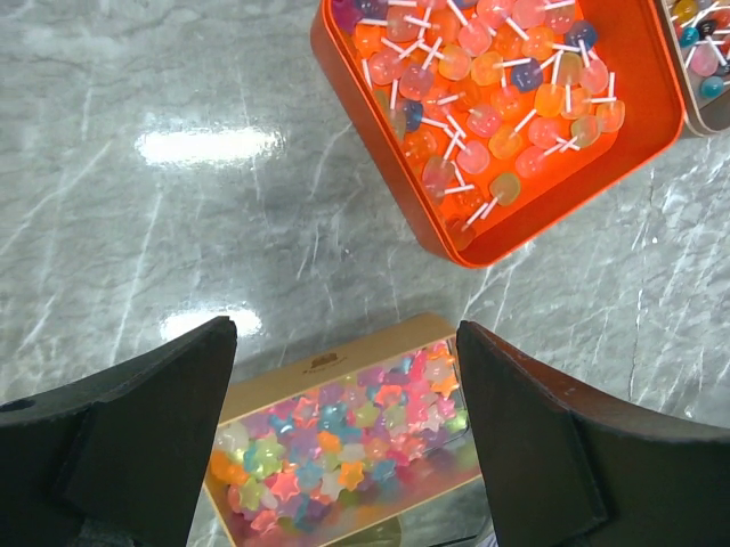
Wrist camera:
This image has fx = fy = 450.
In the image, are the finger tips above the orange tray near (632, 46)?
No.

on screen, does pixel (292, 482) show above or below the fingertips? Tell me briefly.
Pixel (292, 482) appears below the fingertips in the shot.

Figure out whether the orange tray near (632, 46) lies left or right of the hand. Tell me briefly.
Right, judging by the image.

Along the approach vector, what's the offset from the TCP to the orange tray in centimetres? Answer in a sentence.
The orange tray is 22.8 centimetres ahead.

